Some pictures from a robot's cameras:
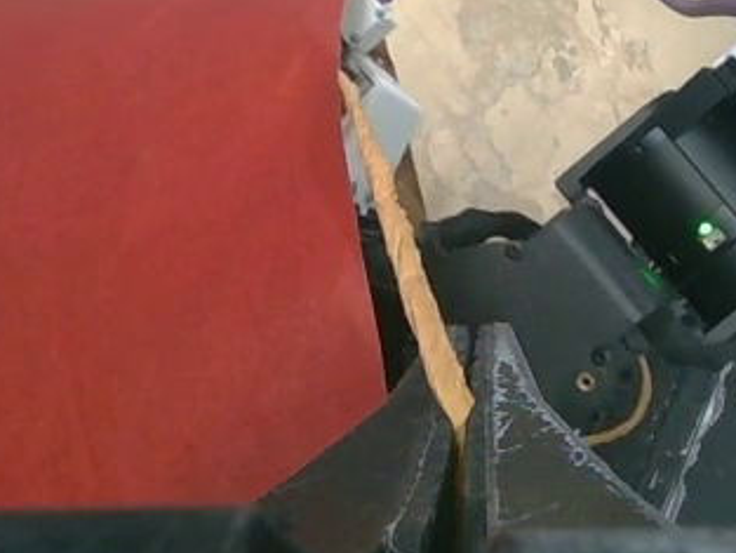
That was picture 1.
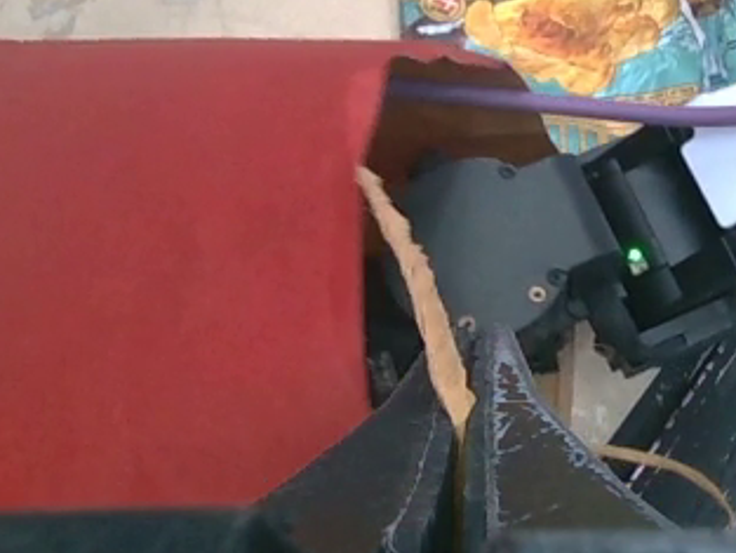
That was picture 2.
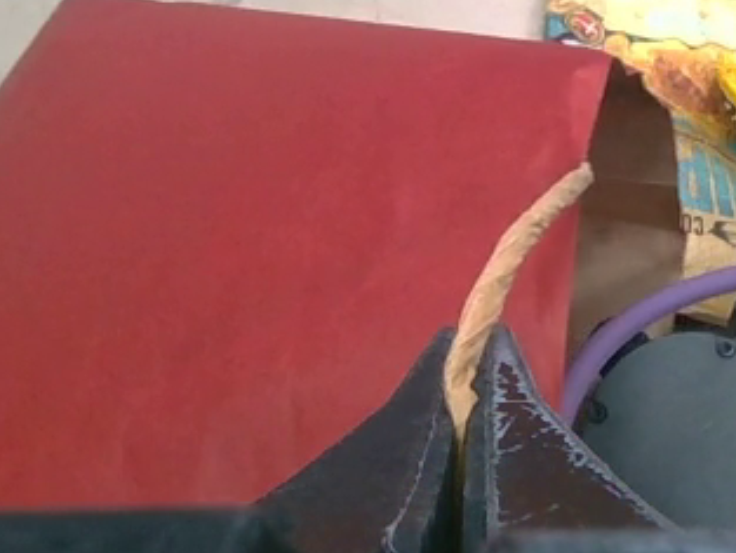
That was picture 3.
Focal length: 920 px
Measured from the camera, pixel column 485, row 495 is 8.4 cm away.
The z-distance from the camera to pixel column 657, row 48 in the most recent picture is 55.1 cm.
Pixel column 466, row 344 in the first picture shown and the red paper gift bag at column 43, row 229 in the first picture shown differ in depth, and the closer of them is pixel column 466, row 344 in the first picture shown.
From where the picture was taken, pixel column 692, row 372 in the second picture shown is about 52.8 cm away.
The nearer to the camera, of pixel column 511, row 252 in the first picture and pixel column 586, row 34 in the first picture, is pixel column 511, row 252 in the first picture.
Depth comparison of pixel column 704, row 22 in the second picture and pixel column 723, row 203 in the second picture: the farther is pixel column 704, row 22 in the second picture.
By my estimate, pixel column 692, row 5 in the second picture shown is 50.8 cm from the camera.
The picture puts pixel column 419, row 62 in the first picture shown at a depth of 55.2 cm.
